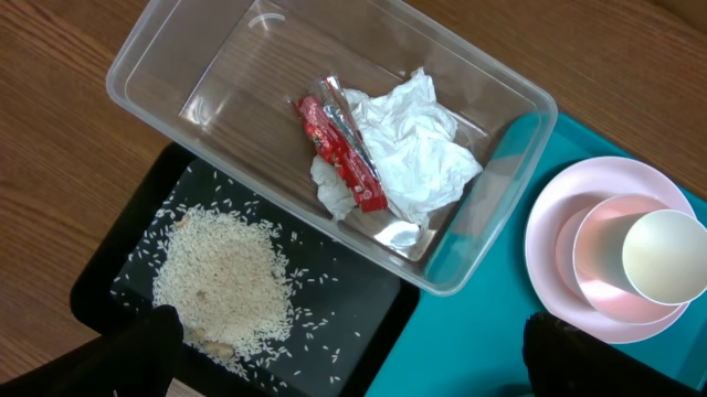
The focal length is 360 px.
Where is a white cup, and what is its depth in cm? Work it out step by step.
Location: (649, 249)
Edges: (636, 293), (669, 210)
Span in pixels = sqrt((669 - 636)**2 + (293 - 210)**2) = 89 px
True span ~ 7.4 cm
Distance = focal length * true span / span in pixels = 360 * 7.4 / 89 = 29.9 cm
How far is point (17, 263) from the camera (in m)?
0.35
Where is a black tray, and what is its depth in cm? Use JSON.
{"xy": [345, 297], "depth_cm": 36.2}
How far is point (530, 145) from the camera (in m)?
0.29
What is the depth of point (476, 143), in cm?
37.9
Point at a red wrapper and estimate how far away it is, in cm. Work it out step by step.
Location: (323, 106)
Edges: (313, 86), (365, 211)
Span in pixels = sqrt((365 - 313)**2 + (211 - 86)**2) = 135 px
True span ~ 12.4 cm
Distance = focal length * true span / span in pixels = 360 * 12.4 / 135 = 33.1 cm
